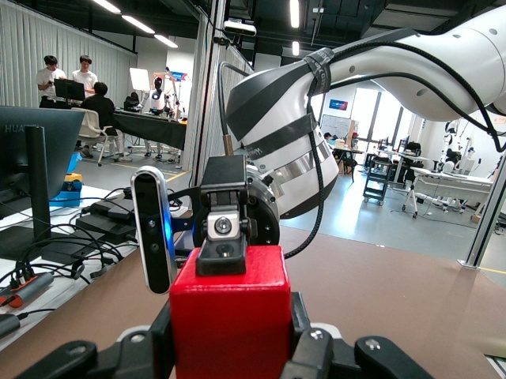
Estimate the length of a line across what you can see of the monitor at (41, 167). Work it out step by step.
Physical span ≈ 33.9 cm
Endpoints: (41, 109), (41, 230)
Span in pixels = 230 − 109 = 121 px
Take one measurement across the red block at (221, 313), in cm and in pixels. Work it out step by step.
Physical span ≈ 5.0 cm
Endpoints: (170, 315), (290, 311)
Span in pixels = √((290 − 170)² + (315 − 311)²) = 120 px
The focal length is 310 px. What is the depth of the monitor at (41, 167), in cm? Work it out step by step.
Depth = focal length × physical span ÷ span in pixels = 310 × 33.9 ÷ 121 = 86.9 cm
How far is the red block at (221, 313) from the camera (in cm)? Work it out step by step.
Depth = focal length × physical span ÷ span in pixels = 310 × 5.0 ÷ 120 = 12.9 cm
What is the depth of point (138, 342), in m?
0.11
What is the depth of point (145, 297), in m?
0.72
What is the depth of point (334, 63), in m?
0.39
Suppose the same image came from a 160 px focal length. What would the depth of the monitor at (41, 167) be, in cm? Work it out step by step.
Depth = focal length × physical span ÷ span in pixels = 160 × 33.9 ÷ 121 = 44.8 cm
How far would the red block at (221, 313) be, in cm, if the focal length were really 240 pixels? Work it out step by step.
Depth = focal length × physical span ÷ span in pixels = 240 × 5.0 ÷ 120 = 10.0 cm
